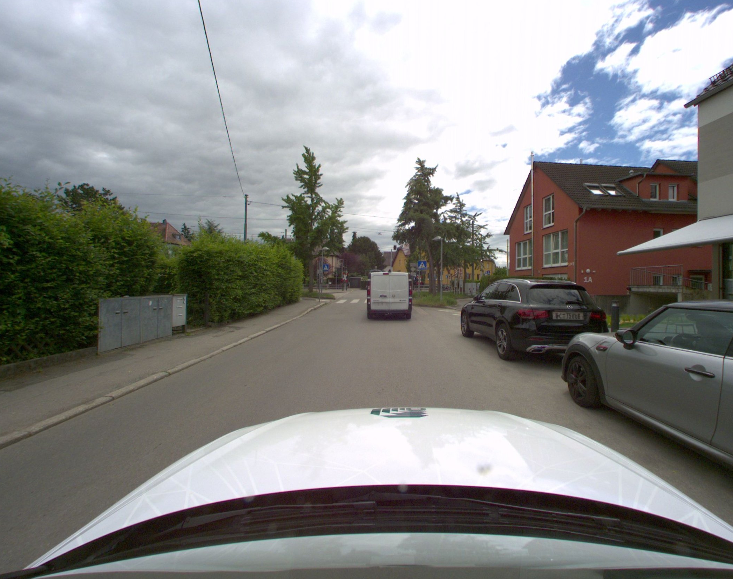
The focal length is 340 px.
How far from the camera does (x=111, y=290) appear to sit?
8084 mm

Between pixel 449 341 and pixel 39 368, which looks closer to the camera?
pixel 39 368

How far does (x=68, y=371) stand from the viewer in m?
6.10

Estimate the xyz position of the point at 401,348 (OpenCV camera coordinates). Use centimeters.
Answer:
(82, 133, 768)

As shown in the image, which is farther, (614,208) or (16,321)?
(614,208)

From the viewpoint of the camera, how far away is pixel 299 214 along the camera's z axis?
30.8 meters

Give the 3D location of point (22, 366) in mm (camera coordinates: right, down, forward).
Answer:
(-5327, 1181, 5812)

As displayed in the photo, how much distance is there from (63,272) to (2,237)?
126 cm

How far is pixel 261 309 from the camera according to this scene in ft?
49.8

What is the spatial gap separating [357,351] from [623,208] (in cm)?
1934

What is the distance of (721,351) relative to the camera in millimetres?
2417

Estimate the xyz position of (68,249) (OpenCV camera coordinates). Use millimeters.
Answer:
(-5345, -735, 6588)

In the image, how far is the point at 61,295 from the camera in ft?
21.0

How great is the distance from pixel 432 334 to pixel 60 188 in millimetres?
8691

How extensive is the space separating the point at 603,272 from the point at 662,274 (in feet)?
12.6

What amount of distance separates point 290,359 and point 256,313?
30.7ft

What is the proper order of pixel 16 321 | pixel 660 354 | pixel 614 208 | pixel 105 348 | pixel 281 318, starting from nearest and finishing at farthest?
pixel 660 354, pixel 16 321, pixel 105 348, pixel 281 318, pixel 614 208

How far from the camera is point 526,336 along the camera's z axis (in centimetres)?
588

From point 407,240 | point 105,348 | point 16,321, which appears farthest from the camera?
point 407,240

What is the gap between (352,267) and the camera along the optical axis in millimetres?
78304

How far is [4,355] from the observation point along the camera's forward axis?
18.9 feet

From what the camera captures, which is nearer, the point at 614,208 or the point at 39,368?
the point at 39,368

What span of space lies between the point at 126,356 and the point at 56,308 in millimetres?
1441
